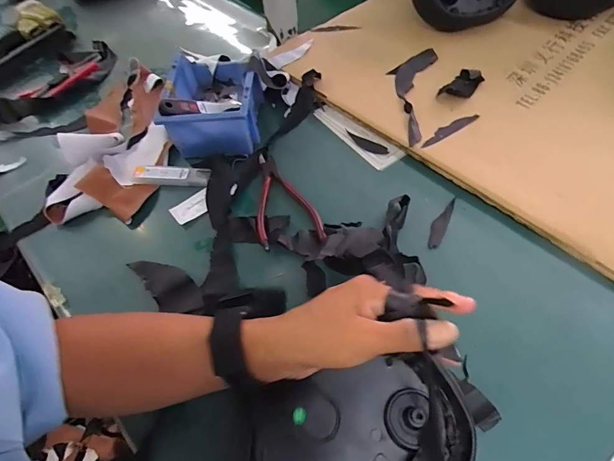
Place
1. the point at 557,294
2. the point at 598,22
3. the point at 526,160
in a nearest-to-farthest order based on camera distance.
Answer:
the point at 557,294, the point at 526,160, the point at 598,22

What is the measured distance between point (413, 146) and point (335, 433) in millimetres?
357

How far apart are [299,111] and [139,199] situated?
0.262 meters

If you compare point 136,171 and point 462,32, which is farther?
point 462,32

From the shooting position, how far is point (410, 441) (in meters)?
0.277

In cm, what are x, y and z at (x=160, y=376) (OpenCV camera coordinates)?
(-10.5, 10.5, 26.5)

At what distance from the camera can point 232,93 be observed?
1.872 ft

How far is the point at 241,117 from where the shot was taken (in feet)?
1.489

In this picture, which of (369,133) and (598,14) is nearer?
(369,133)

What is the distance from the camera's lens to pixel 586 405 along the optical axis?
0.332 meters

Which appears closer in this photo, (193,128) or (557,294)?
(557,294)

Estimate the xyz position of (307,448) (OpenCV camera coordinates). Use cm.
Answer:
(0.1, 16.9, 28.7)

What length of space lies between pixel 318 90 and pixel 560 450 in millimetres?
513

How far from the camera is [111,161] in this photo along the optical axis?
522mm

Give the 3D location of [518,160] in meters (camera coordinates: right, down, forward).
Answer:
(0.266, -0.088, 0.465)

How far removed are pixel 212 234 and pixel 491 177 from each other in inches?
13.80

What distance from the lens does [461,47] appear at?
62.3cm

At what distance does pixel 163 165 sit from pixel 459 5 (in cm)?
53.9

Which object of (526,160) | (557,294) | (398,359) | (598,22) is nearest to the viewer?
(398,359)

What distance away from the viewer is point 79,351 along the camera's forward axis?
27.5 centimetres

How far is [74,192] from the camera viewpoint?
1.580 ft

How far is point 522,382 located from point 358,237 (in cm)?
20.5

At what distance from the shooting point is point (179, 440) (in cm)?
31.5
